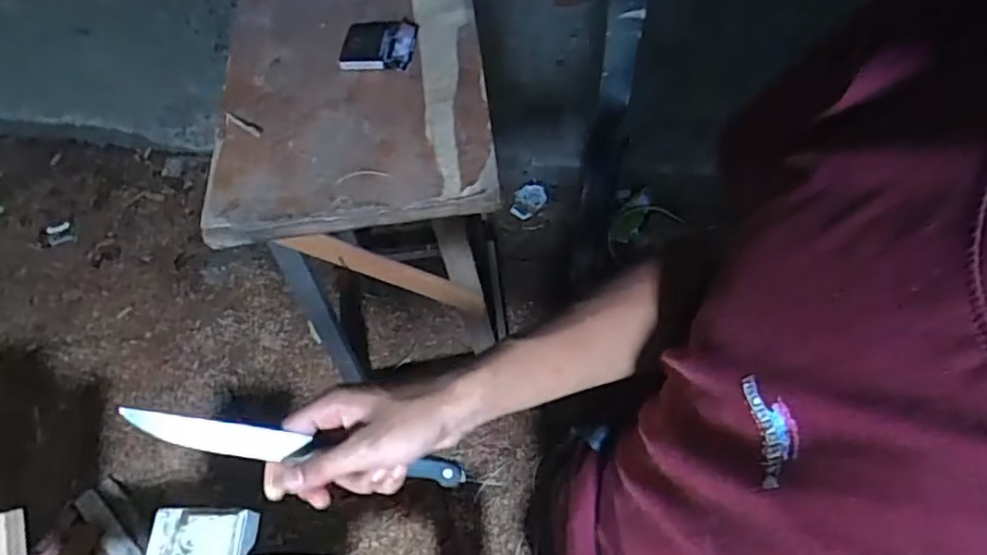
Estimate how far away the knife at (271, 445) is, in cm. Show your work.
Edge pixels: (126, 421), (466, 473)
Physical size across the line of sight ≈ 23.6 cm
Size in pixels = √((466 - 126)² + (473 - 421)²) = 344 px
Focal length ≈ 620 px
Depth = focal length × physical size / size in pixels = 620 × 23.6 / 344 = 42.5 cm
